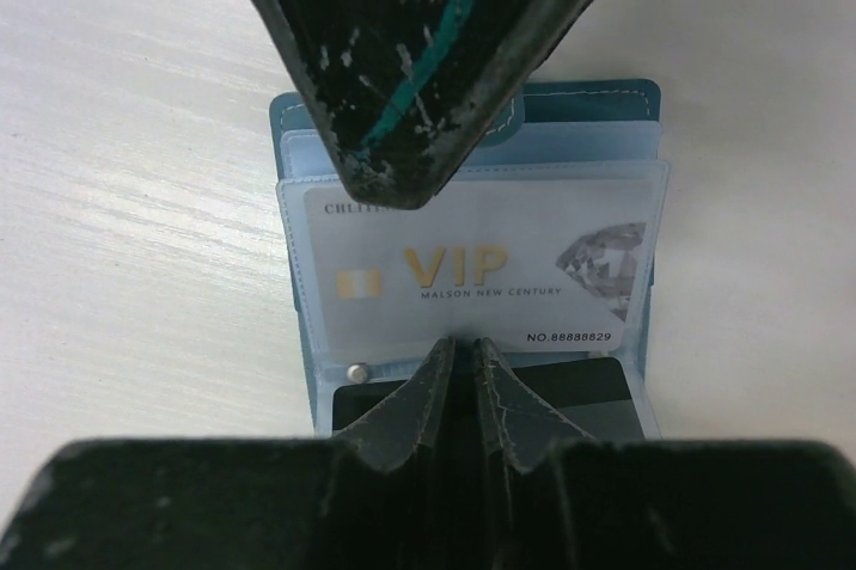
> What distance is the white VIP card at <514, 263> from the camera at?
approx. 13.6 centimeters
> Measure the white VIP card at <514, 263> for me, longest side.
approx. 9.2 centimeters
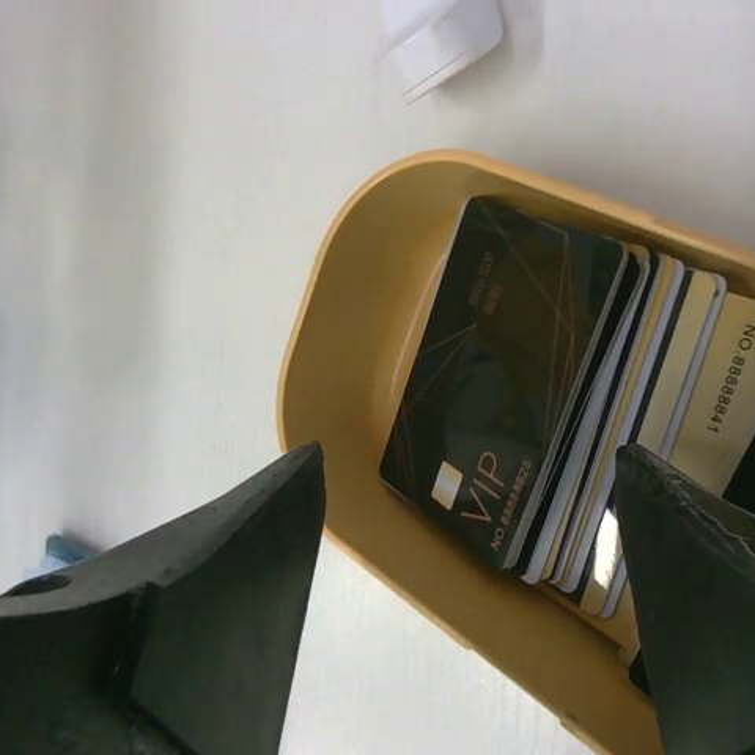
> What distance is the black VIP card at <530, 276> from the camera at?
approx. 16.6 centimeters
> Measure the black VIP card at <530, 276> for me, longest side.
approx. 8.2 centimeters
